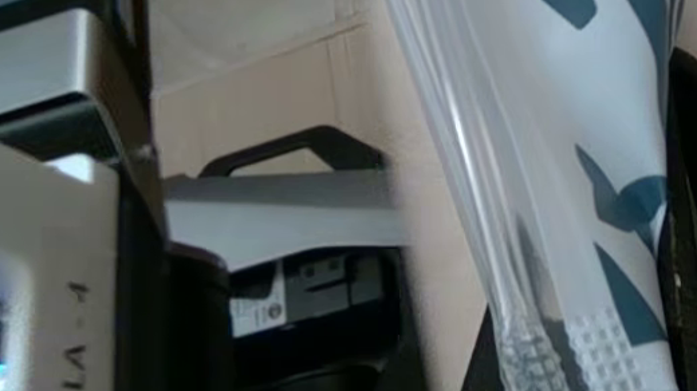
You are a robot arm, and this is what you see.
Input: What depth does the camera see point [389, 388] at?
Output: 75.0 cm.
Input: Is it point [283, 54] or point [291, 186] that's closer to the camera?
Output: Point [291, 186].
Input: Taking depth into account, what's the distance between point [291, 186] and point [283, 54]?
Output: 44.8 cm.
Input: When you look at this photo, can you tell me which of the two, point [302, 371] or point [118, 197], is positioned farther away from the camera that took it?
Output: Point [302, 371].
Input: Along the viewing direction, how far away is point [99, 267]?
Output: 45.0 cm.
